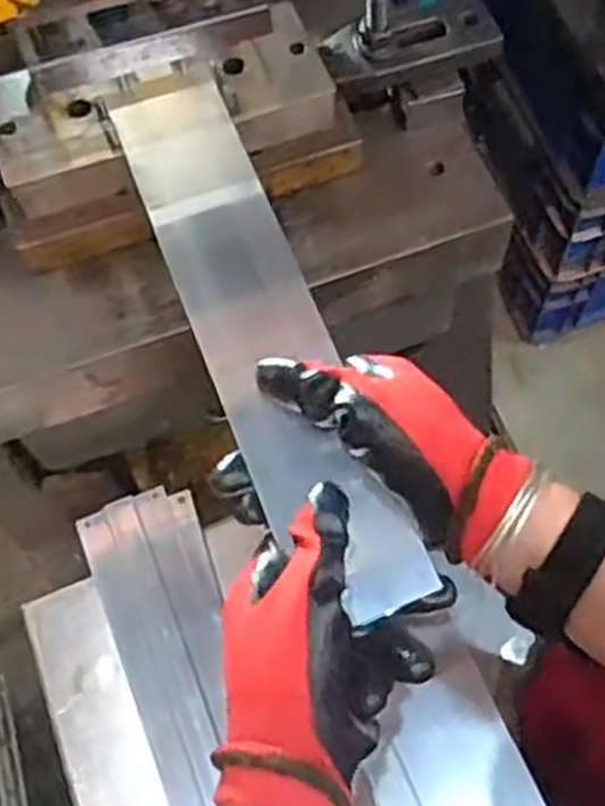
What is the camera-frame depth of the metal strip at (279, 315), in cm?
46.0
